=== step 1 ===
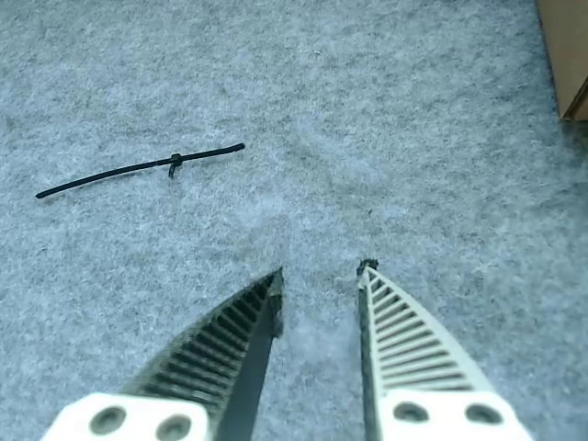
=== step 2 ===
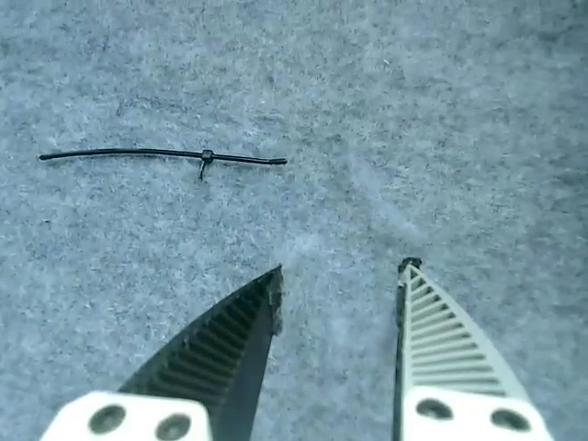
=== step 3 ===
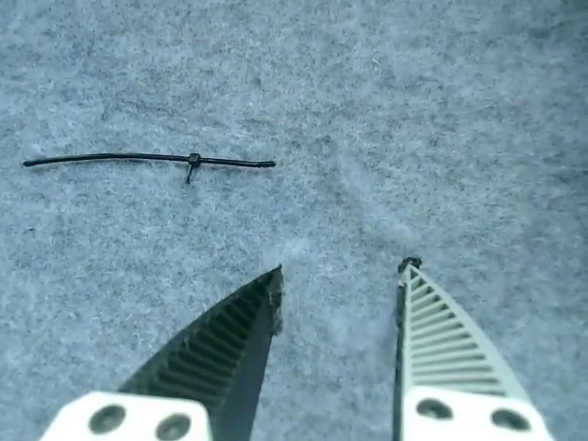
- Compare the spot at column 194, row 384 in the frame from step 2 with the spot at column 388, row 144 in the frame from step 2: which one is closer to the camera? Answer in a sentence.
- That would be the spot at column 194, row 384 in the frame from step 2.
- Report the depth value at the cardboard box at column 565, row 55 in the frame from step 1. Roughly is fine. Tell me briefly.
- Maybe 16 cm.
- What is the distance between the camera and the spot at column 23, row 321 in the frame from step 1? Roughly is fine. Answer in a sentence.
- The spot at column 23, row 321 in the frame from step 1 sits about 19 cm away.
